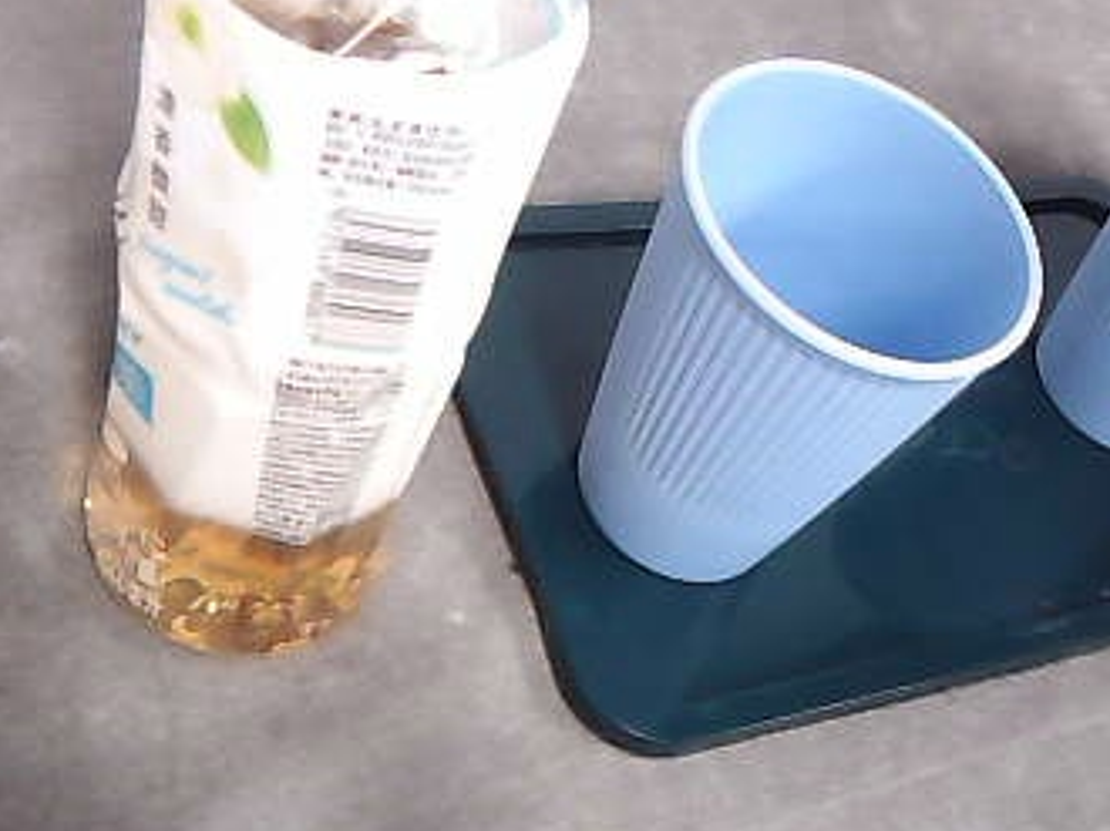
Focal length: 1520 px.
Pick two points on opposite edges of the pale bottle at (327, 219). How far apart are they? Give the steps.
True span ~ 6.2 cm
Endpoints: (120, 196), (507, 240)
Span in the image = sqrt((507 - 120)**2 + (240 - 196)**2) = 389 px
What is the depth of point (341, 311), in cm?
24.0
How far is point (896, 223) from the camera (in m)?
0.357
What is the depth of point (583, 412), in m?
0.399
